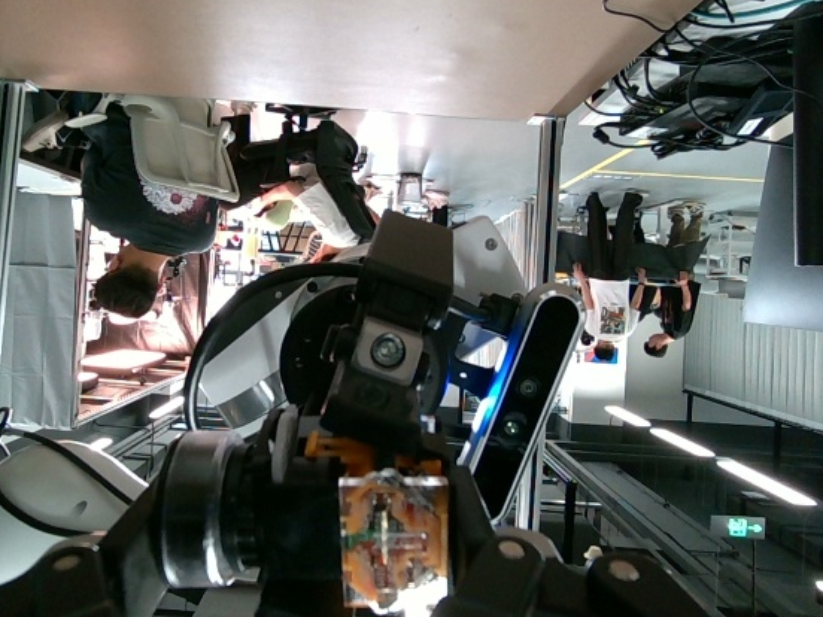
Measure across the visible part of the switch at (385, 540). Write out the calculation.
Actual size: about 2.3 cm
Endpoints: (342, 540), (448, 540)
Size in pixels = 448 - 342 = 106 px
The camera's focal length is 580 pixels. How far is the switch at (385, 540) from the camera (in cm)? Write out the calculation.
Distance from the camera = focal length * actual size / size in pixels = 580 * 2.3 / 106 = 12.6 cm
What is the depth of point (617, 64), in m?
0.962
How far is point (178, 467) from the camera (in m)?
0.132
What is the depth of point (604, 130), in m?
1.258
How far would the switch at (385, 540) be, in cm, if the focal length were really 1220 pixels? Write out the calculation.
Distance from the camera = focal length * actual size / size in pixels = 1220 * 2.3 / 106 = 26.5 cm
